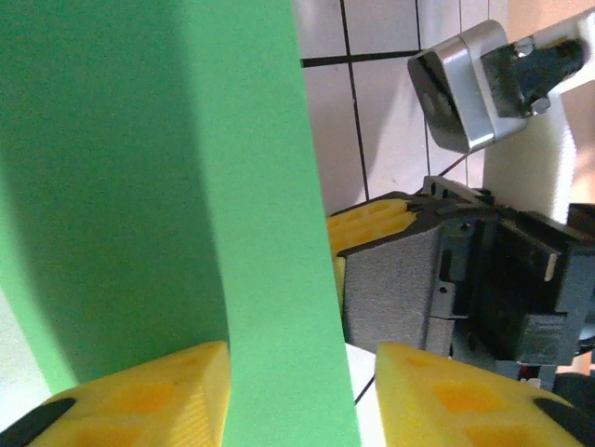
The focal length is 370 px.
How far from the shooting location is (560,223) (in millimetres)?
123

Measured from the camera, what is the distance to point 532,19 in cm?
50.2

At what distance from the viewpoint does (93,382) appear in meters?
0.07

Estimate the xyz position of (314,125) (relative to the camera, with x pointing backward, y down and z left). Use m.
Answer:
(-0.181, -0.049, -0.009)

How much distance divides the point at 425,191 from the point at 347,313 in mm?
91

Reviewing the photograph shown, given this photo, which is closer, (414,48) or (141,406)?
(141,406)

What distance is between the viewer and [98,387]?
0.07 metres

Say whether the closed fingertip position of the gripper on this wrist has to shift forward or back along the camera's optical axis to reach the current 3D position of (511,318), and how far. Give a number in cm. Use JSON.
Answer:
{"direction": "forward", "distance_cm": 2.6}

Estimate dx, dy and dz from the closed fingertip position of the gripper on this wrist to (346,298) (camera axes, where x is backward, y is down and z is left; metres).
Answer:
(-0.044, -0.007, -0.017)

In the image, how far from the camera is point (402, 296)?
13.7 cm

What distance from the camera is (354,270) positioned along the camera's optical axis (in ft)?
0.44

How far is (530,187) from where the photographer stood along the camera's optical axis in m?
0.14

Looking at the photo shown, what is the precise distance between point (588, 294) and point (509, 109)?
6.4 centimetres

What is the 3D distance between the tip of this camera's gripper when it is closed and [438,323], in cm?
7.4

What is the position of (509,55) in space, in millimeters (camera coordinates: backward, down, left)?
(-118, -55, -69)

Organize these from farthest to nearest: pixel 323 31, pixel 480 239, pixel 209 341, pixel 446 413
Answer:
pixel 323 31 → pixel 480 239 → pixel 209 341 → pixel 446 413

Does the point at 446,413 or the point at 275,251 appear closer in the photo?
the point at 446,413

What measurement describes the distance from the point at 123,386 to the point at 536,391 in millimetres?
77

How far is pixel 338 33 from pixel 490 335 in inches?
6.29

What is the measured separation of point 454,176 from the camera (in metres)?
0.35

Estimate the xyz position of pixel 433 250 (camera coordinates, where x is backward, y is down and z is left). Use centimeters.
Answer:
(-13.1, 0.9, -4.9)

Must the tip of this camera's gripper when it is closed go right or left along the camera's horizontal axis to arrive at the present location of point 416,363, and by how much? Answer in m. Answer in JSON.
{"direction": "right", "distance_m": 0.024}

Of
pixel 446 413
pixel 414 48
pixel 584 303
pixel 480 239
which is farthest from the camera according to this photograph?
pixel 414 48

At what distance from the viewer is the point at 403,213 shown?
0.15 metres

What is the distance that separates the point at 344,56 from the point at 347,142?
4.5 centimetres

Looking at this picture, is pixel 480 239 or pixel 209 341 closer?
pixel 209 341

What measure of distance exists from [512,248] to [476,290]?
0.02 m
